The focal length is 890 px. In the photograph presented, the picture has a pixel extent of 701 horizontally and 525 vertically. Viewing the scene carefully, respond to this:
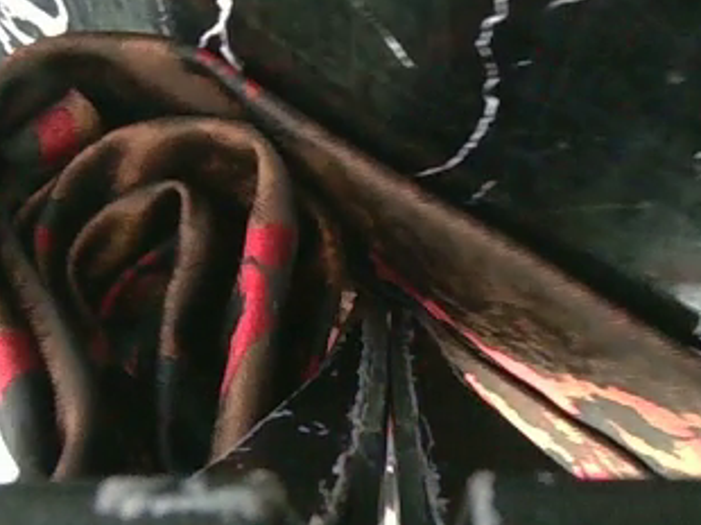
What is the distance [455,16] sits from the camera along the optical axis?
0.285 ft

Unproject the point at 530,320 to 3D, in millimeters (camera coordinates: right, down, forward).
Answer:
(25, 8, 122)

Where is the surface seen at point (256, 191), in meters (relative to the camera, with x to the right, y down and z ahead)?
(-0.013, -0.010, 0.129)

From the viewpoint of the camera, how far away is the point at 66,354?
0.124 meters

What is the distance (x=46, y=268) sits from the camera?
0.428 ft

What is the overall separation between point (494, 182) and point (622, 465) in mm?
60

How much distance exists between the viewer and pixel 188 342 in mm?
128

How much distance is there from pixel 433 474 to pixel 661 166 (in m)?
0.037

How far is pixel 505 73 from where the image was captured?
0.089 metres

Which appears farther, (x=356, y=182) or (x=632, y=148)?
(x=356, y=182)

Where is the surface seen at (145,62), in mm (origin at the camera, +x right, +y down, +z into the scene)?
(-29, -29, 128)

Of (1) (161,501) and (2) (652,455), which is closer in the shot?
(1) (161,501)

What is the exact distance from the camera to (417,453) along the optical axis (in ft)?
0.281

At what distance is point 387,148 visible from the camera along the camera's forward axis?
0.115m

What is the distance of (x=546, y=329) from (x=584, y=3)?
5.6cm

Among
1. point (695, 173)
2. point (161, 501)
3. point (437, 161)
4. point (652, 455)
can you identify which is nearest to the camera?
point (161, 501)

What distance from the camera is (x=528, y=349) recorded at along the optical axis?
130 millimetres

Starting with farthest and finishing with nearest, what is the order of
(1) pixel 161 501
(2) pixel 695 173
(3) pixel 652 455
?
(3) pixel 652 455
(2) pixel 695 173
(1) pixel 161 501

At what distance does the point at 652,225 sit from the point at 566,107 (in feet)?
0.056

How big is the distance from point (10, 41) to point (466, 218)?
0.344 feet

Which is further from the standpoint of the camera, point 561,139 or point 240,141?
point 240,141

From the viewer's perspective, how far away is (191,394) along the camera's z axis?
0.417 ft
